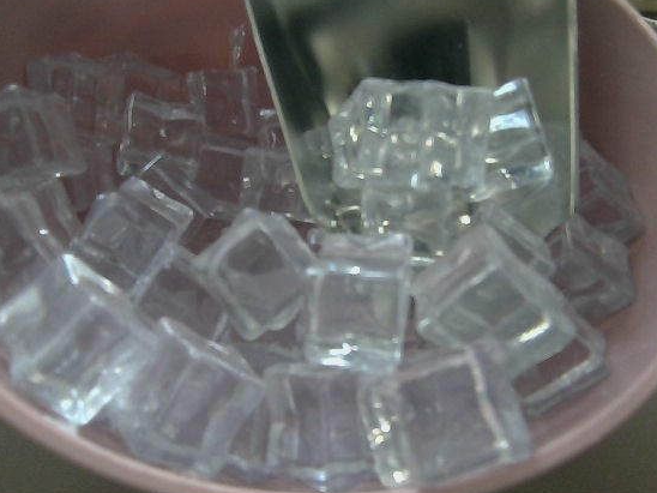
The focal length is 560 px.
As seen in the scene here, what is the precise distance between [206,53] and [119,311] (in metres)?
0.13

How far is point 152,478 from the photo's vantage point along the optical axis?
86 mm

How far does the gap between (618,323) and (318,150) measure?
0.09 m

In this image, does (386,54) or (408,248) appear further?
(386,54)

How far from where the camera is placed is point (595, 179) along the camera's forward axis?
0.16 meters

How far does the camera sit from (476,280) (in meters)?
0.10

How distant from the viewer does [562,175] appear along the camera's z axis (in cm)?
14.9

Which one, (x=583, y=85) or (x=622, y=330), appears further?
(x=583, y=85)

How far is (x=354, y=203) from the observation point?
146 mm

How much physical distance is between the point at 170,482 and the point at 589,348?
0.307 ft

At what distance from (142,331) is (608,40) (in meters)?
0.16

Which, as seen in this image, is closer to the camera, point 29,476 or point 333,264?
point 333,264

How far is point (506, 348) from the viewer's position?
102 millimetres

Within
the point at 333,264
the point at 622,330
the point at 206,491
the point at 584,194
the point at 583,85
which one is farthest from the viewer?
the point at 583,85

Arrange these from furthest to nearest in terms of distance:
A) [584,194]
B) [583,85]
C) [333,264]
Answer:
[583,85], [584,194], [333,264]

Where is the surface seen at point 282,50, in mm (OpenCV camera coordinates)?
(-13, -56, 158)

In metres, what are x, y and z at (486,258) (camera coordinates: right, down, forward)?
(0.030, 0.002, 0.105)

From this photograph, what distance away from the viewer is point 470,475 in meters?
0.09

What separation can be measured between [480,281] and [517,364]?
1.7 cm

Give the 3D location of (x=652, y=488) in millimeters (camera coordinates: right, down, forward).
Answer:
(110, 82, 190)

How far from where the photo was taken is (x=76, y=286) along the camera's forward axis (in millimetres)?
99

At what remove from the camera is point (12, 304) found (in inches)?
3.80

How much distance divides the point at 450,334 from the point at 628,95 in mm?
114
